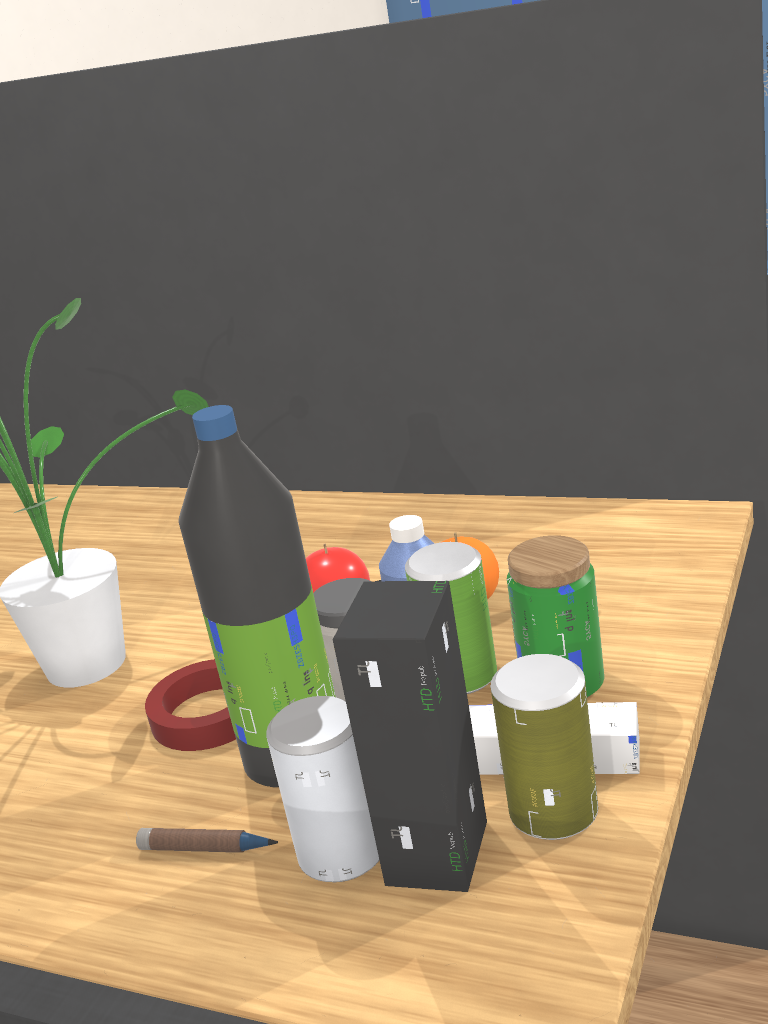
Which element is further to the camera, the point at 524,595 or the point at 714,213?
the point at 714,213

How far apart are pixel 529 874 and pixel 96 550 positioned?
569 millimetres

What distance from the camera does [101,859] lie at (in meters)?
0.908

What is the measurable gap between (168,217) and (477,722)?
2.723 ft

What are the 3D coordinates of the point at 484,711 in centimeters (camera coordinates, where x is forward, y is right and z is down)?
(93.7, 8.0, 16.0)

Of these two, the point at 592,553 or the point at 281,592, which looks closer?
the point at 281,592

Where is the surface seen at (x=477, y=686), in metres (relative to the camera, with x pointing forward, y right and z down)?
(1.022, 0.082, 0.152)

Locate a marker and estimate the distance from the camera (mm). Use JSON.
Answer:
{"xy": [199, 840], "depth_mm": 889}

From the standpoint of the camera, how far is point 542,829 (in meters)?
0.840

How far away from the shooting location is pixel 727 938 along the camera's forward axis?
166.2 centimetres

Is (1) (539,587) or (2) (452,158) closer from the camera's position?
(1) (539,587)

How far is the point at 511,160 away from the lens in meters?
1.267

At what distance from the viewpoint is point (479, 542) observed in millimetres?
1143

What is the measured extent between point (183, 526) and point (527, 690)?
280 millimetres

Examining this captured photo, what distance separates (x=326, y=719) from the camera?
2.677 feet

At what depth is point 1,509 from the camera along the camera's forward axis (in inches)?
62.53

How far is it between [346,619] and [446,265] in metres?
0.695

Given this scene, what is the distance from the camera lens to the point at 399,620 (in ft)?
2.458
